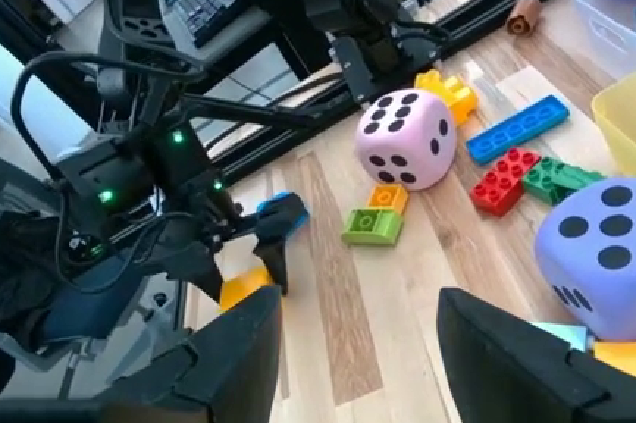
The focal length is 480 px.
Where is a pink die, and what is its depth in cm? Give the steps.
Pixel: (406, 143)
Endpoints: (357, 140), (456, 140)
Span in pixels = 456 - 357 = 99 px
True span ≈ 10.4 cm
Depth = focal length * true span / span in pixels = 480 * 10.4 / 99 = 50.4 cm
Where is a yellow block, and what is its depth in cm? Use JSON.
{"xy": [235, 285], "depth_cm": 51.5}
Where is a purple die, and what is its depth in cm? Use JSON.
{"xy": [630, 253], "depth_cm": 27.2}
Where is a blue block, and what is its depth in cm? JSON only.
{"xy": [545, 113], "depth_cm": 46.6}
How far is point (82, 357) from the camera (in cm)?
139.1
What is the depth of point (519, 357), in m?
0.072
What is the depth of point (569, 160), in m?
0.433
